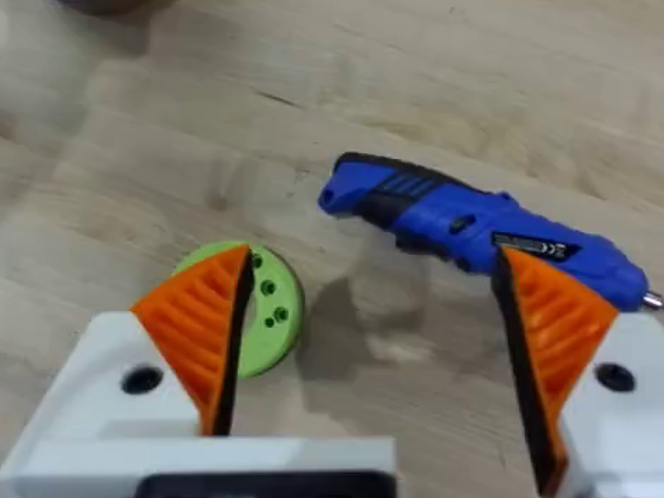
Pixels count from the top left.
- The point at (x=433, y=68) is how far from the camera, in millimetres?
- Somewhere near 357 millimetres.
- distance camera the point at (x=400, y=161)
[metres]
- Depth: 0.316 metres.
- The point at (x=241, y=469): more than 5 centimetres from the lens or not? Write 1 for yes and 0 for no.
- 1
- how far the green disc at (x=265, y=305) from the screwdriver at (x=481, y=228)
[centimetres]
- Approximately 13.8 centimetres.
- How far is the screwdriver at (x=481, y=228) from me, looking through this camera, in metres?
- That's 0.285 metres.
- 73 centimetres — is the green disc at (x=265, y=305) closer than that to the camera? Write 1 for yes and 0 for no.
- 1
